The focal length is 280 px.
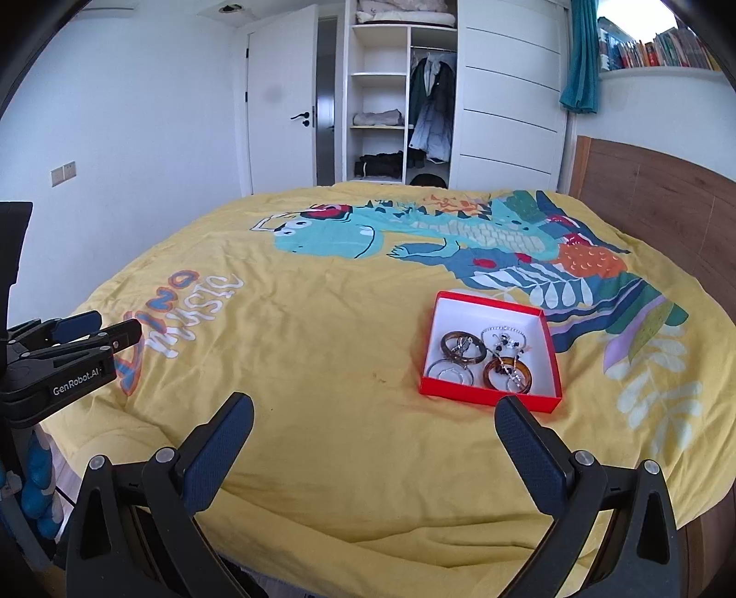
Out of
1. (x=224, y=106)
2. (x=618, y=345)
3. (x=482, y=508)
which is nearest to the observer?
(x=482, y=508)

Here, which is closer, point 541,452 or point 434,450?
point 541,452

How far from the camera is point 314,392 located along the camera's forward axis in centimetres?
36.3

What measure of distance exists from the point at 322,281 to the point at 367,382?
0.286 metres

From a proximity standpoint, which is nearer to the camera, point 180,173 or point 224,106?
point 180,173

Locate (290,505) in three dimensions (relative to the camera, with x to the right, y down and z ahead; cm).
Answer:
(-8.8, 20.1, 23.8)

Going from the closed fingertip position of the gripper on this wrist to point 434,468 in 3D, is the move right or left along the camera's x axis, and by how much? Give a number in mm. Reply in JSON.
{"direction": "right", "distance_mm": 66}

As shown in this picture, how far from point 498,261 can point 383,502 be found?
2.049ft

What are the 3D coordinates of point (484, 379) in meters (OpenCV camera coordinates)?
(0.158, 0.095, 0.383)

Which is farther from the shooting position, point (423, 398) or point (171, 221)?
point (171, 221)

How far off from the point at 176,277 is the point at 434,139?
5.096 ft

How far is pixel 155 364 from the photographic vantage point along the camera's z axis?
363 mm

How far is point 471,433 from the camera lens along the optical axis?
12.14 inches

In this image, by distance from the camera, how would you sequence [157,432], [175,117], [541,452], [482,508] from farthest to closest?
[175,117], [157,432], [482,508], [541,452]

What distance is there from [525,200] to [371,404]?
1.149 m

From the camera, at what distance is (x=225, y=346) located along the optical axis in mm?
418

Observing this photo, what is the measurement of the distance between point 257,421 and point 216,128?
2490 millimetres

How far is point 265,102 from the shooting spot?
5.619 feet

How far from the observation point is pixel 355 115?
61.67 inches

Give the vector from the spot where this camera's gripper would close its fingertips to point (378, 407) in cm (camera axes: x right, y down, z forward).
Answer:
(0.4, 8.2, 21.7)

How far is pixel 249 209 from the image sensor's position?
1.093 meters

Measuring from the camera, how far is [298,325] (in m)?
0.478

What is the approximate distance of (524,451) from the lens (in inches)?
3.12

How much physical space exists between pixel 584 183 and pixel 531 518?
161.5cm

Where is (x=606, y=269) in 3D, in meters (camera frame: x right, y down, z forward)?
(0.604, -0.116, 0.553)

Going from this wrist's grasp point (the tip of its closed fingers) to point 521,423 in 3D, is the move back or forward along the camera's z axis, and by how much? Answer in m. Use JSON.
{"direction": "back", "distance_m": 0.045}

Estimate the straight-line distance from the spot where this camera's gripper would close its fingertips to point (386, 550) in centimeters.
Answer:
20.9
